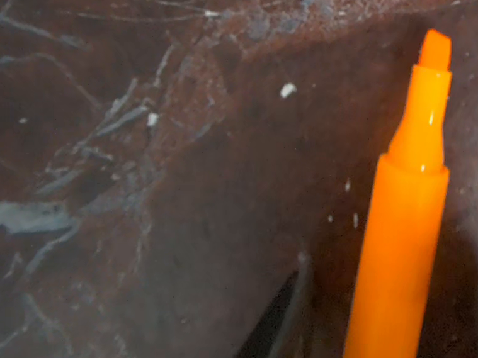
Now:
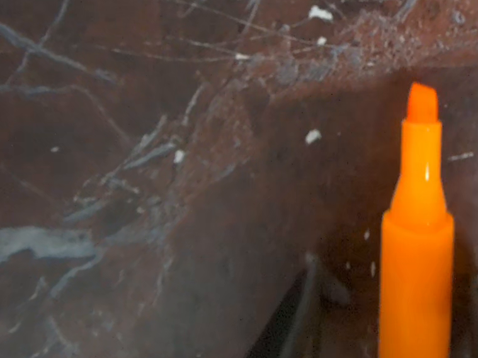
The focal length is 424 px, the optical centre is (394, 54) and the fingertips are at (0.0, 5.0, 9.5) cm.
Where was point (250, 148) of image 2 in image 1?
[225, 106]
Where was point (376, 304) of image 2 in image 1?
[362, 256]
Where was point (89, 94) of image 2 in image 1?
[55, 61]
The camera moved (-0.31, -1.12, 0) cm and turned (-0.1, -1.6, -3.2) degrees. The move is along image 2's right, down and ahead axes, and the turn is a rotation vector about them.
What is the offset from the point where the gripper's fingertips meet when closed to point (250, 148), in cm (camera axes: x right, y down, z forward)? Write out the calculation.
Match in image 1: (225, 106)
Lens distortion: small
Corrected for the turn = (225, 106) rotated by (0.1, 1.6, 3.2) degrees = (236, 96)
Disparity in y = 96 - 148 = -52 px
Pixels from centre = 96 - 54 = 42 px
Depth = (focal length * move down - pixels from centre * move ahead) / disparity = (424 * (-1.12) - 42 * 0) / (-52) = (-474.88 - 0) / (-52) = -474.88 / (-52) = 9.1 cm
Right of the camera = (x - centre x) * depth / focal length = (250 - 394) * 9.1 / 424 = -3.1 cm
Down from the camera = (y - centre y) * depth / focal length = (148 - 54) * 9.1 / 424 = 2.0 cm
Offset = (right, down, depth) - fingertips = (-3.1, 2.0, 9.1) - (0.0, 5.0, 9.5) = (-3.1, -3.0, -0.4) cm
Is that point where the fingertips would close? no
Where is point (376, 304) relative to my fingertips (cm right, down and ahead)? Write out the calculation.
Match in image 1: (362, 256)
Lens distortion: small
Corrected for the turn = (362, 256) rotated by (0.1, 1.6, 3.2) degrees = (363, 253)
Disparity in y = 253 - 304 = -51 px
Pixels from centre = 253 - 54 = 199 px
Depth = (focal length * move down - pixels from centre * move ahead) / disparity = (424 * (-1.12) - 199 * 0) / (-51) = (-474.88 - 0) / (-51) = -474.88 / (-51) = 9.3 cm
Right of the camera: about -0.4 cm
Down from the camera: about 5.2 cm
Offset = (right, down, depth) - fingertips = (-0.4, 5.2, 9.3) - (0.0, 5.0, 9.5) = (-0.4, 0.2, -0.2) cm
Is that point where the fingertips would close? yes
